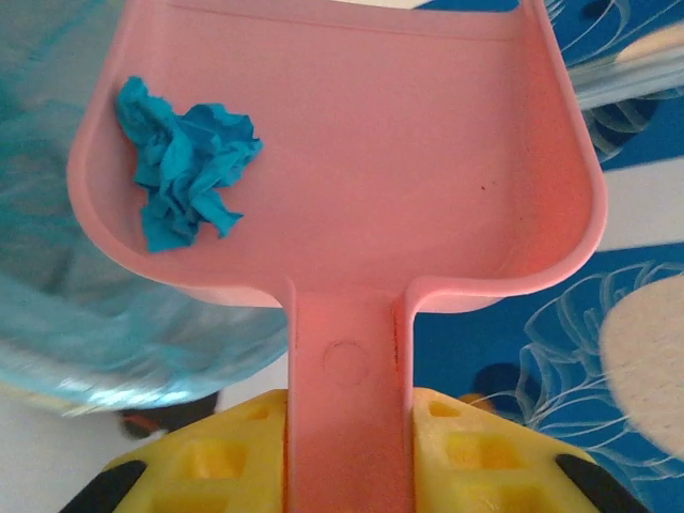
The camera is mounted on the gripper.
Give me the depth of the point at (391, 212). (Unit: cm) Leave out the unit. 14.0
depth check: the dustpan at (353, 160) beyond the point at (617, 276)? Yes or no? no
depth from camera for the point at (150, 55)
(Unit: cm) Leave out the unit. 14.2
